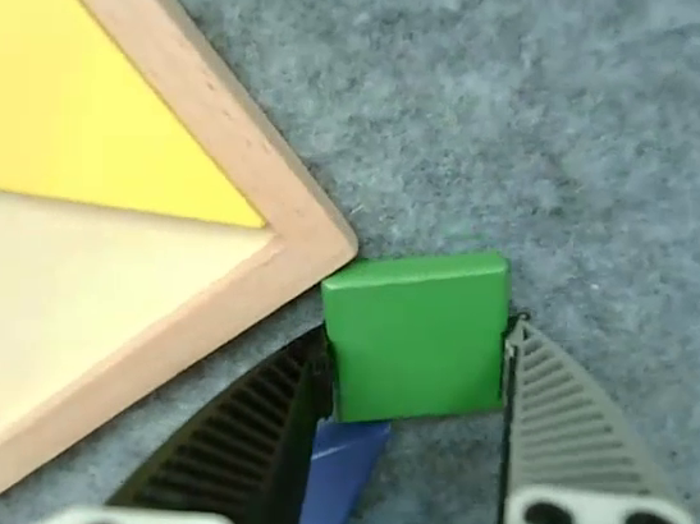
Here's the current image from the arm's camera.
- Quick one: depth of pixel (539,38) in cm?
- Relative to the camera, pixel (539,38) sits at a depth of 9.4 cm.
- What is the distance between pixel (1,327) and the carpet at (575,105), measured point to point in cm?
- As the crow flies, pixel (1,327) to the carpet at (575,105) is 12.1 cm.
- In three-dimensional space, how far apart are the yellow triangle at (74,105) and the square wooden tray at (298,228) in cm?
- The direct distance between the yellow triangle at (74,105) and the square wooden tray at (298,228) works out to 4.1 cm.
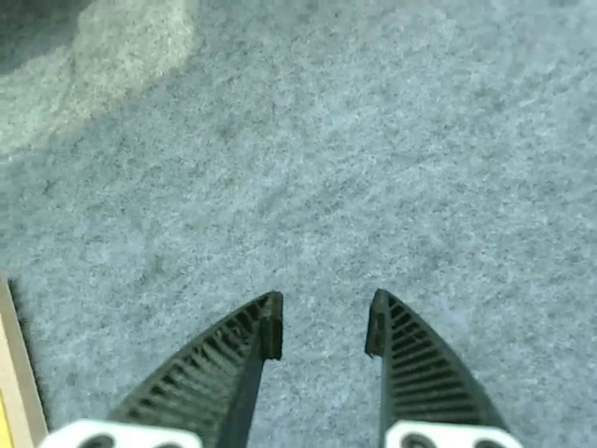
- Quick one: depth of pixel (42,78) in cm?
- Relative to the camera, pixel (42,78) sits at a depth of 25.0 cm.
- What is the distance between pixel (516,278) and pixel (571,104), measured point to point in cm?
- As the crow flies, pixel (516,278) to pixel (571,104) is 7.3 cm.
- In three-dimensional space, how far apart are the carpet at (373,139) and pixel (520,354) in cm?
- The direct distance between the carpet at (373,139) and pixel (520,354) works out to 10.0 cm.
